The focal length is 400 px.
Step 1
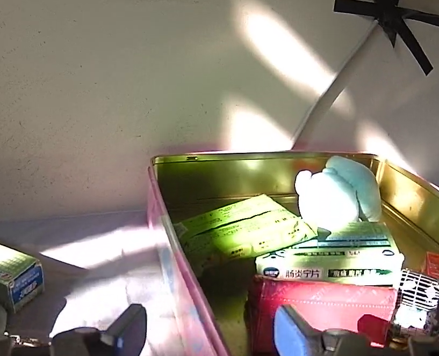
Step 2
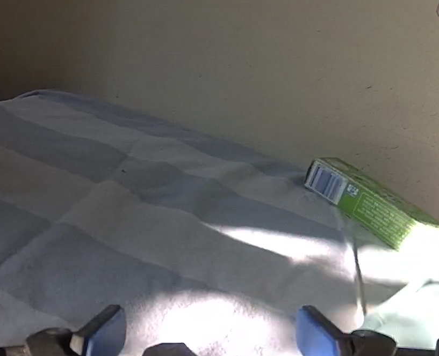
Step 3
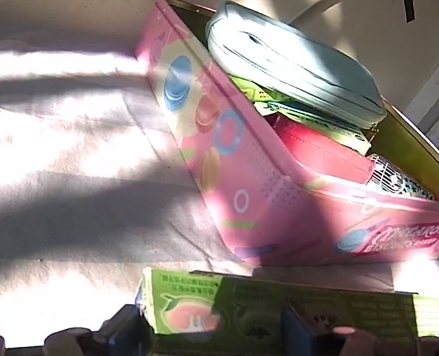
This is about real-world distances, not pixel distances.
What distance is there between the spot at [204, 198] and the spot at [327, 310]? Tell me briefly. It's about 12.2 centimeters.
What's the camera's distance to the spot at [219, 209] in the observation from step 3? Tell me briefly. I'd estimate 24.5 centimeters.
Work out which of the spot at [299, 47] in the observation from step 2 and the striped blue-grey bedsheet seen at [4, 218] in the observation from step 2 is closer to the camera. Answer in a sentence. The striped blue-grey bedsheet seen at [4, 218] in the observation from step 2 is nearer the lens.
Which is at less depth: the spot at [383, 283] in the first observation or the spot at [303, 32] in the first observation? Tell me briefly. Closer: the spot at [383, 283] in the first observation
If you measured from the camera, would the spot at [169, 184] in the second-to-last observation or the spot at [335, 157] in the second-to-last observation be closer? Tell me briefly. The spot at [169, 184] in the second-to-last observation is closer.
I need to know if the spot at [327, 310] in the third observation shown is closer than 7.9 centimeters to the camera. No.
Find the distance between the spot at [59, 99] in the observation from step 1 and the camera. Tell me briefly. The depth is 37.7 centimeters.
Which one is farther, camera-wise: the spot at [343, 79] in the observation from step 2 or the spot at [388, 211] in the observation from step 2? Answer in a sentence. The spot at [343, 79] in the observation from step 2 is further.
